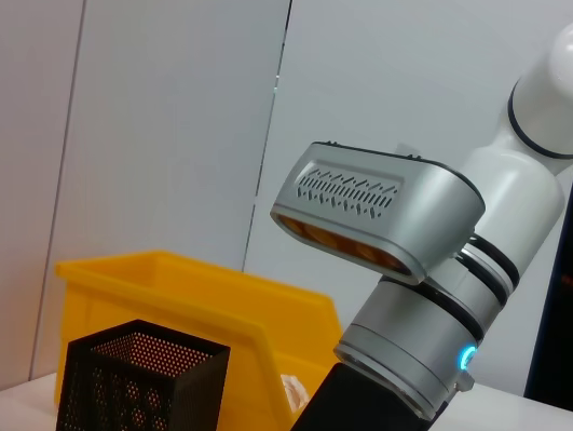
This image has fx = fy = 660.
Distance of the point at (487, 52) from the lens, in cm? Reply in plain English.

83.1 cm, roughly.

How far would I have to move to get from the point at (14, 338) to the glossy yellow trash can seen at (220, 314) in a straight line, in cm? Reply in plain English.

It's about 21.0 cm.

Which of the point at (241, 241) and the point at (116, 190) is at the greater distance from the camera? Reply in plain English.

It would be the point at (241, 241).

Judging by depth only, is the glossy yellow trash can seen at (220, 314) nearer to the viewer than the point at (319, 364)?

yes

